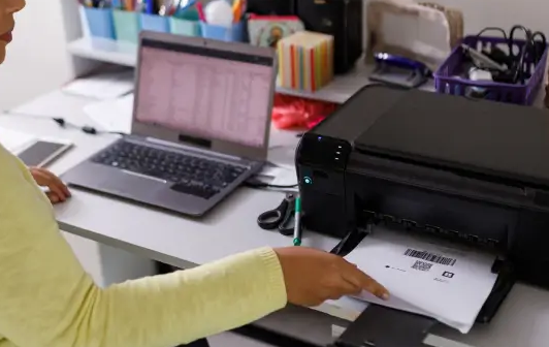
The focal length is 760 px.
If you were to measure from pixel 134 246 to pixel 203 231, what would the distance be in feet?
0.39

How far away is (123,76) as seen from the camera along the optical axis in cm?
200

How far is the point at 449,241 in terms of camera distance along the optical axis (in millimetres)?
1166

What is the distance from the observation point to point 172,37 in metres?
1.53

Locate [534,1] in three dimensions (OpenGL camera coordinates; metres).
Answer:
(0.57, 0.38, -1.71)

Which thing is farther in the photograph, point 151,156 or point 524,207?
point 151,156

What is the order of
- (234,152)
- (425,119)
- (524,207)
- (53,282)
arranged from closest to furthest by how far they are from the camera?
(53,282) < (524,207) < (425,119) < (234,152)

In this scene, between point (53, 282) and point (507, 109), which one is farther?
point (507, 109)

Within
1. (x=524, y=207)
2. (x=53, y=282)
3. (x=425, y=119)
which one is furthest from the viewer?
(x=425, y=119)

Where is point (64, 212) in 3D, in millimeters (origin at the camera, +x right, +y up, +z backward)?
(-378, -70, -1357)

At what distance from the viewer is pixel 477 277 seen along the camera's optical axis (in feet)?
3.59

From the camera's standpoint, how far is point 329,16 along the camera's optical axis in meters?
1.70

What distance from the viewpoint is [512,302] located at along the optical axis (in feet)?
3.55

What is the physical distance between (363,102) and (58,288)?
704 millimetres

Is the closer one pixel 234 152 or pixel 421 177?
pixel 421 177

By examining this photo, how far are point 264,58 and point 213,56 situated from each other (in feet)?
0.39

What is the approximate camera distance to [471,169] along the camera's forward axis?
110 cm

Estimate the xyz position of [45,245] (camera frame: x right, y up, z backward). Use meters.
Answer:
(-0.26, -0.08, -0.84)

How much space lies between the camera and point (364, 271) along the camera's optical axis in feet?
3.66

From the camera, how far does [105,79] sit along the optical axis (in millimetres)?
1989

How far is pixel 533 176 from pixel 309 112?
2.28 feet

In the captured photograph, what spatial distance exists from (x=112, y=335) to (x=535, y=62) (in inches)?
41.6

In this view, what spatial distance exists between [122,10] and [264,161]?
2.15ft
